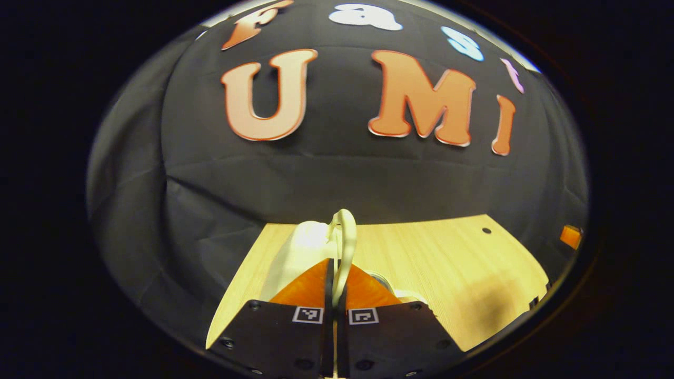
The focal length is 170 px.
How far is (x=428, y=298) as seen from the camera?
1.156 feet

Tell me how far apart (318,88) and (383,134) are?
0.246 meters

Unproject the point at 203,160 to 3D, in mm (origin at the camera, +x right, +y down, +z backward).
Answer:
(-517, -140, -497)

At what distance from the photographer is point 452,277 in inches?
16.01

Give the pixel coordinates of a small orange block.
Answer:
(571,236)

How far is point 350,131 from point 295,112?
0.568 ft

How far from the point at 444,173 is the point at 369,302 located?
650 millimetres

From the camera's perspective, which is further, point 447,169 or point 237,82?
point 447,169

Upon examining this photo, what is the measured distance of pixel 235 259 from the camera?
0.636m

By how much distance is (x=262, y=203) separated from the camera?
2.067ft

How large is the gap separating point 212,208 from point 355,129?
2.264ft

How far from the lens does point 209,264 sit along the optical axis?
1.869ft

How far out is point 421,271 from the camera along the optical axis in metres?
0.468

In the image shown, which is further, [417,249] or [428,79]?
[417,249]

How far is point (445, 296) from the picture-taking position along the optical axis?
0.341 metres

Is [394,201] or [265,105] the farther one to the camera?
[394,201]

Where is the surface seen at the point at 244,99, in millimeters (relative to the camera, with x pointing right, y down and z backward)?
(-280, -318, -384)

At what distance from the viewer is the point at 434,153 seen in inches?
20.06
